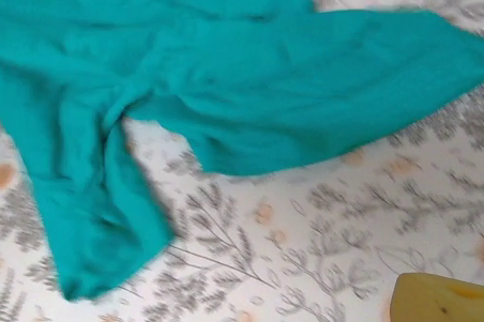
How far ahead along the tool axis is the teal cloth @ column 273, row 83 from the TCP in cm? Reply in plain English. Estimated 24 centimeters.
lateral delta fingertips to the teal cloth @ column 273, row 83
Answer in cm. Reply in plain English. Roughly 7 centimeters to the right for the teal cloth @ column 273, row 83.
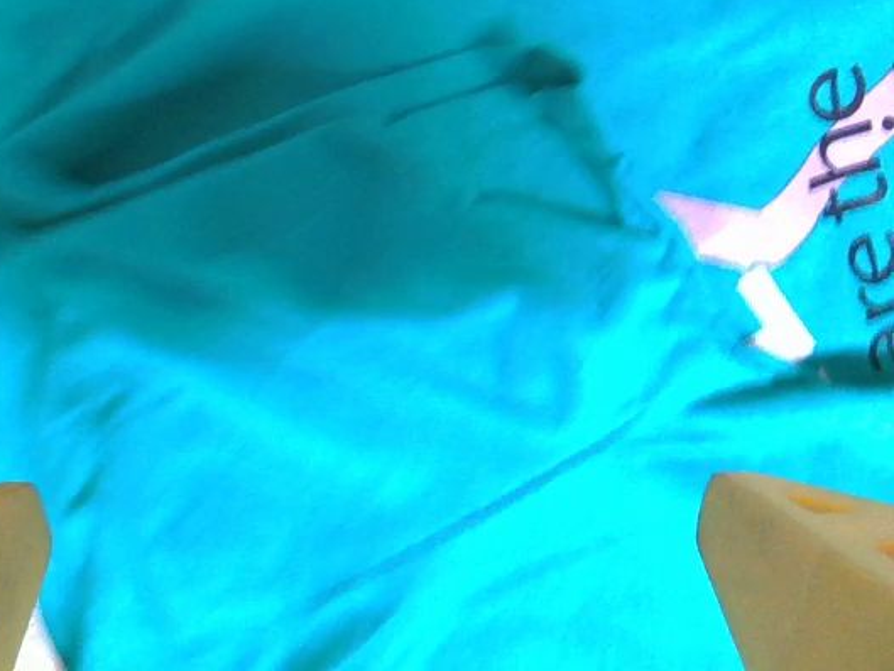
How far ahead along the tool axis is the teal fabric @ column 245, row 232 from the TCP in cm? Reply in plain English. Estimated 7 centimeters.
lateral delta fingertips to the teal fabric @ column 245, row 232
Answer in cm. Reply in plain English. Roughly 3 centimeters to the left for the teal fabric @ column 245, row 232.
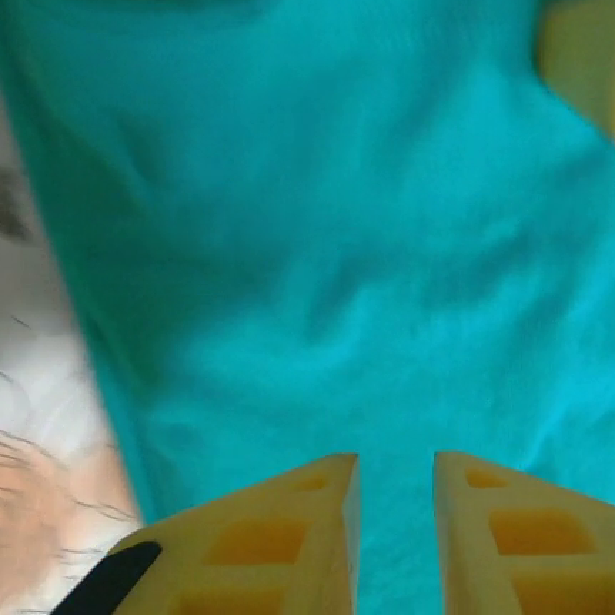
How far ahead along the tool axis is the teal fabric @ column 340, row 236 from the TCP in cm? Reply in plain English. Estimated 7 centimeters.
